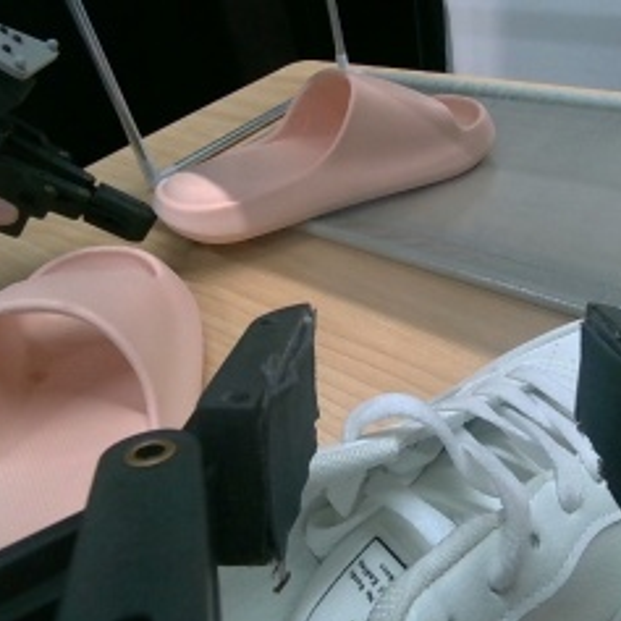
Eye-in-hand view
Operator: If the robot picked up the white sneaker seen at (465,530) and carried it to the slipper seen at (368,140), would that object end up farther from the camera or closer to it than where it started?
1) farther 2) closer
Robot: 1
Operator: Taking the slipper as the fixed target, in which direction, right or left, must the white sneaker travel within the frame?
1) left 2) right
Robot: 1
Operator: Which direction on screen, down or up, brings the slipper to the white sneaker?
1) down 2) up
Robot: 1
